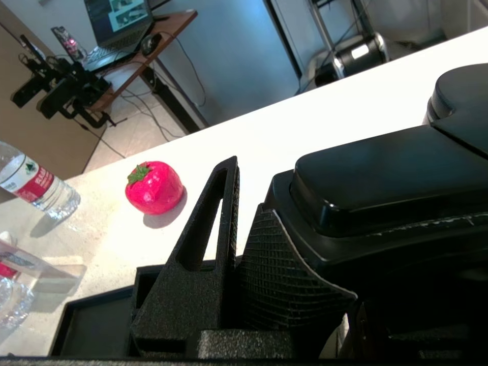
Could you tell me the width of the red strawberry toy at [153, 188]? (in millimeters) About 80 millimeters.
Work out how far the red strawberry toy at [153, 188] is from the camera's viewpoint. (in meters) The depth is 0.448 meters.
